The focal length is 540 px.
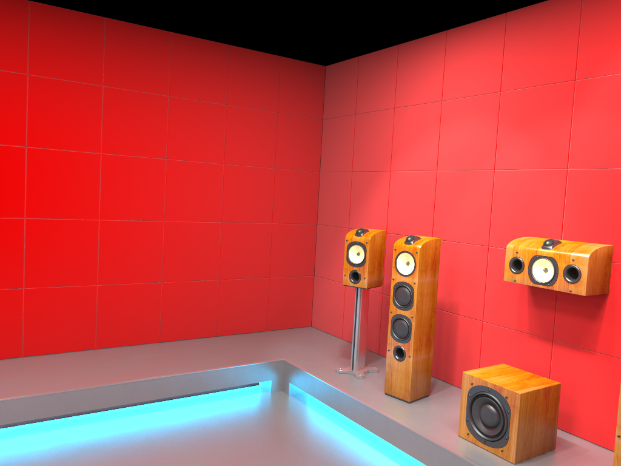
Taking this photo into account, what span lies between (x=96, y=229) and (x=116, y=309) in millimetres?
641

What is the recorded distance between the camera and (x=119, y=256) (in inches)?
165

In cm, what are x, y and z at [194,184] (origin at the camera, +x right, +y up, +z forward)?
(-96, 41, 447)

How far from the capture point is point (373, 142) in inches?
177

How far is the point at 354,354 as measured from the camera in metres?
3.88

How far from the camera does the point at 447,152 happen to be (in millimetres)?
3829

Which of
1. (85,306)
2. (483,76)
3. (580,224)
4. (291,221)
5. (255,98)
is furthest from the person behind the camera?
(291,221)

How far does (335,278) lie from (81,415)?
7.75ft

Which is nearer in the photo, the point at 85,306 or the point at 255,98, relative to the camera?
the point at 85,306

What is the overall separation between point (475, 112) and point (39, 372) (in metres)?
3.39

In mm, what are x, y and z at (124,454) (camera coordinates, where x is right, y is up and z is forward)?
(-1058, -1254, 3050)

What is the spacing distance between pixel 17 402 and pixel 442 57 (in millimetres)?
3564

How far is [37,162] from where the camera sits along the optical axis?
150 inches

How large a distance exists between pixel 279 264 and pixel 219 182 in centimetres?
95

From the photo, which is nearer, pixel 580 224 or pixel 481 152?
pixel 580 224

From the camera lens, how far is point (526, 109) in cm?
331

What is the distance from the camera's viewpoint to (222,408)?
3.77 metres

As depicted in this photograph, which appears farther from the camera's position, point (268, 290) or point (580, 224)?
point (268, 290)

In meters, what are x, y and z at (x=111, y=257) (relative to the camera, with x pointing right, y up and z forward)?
(-1.54, -0.19, 4.15)

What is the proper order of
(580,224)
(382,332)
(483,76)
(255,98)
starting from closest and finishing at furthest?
(580,224) → (483,76) → (382,332) → (255,98)

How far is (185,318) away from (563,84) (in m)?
3.29

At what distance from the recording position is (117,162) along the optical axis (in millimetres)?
4108

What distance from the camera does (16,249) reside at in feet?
12.4
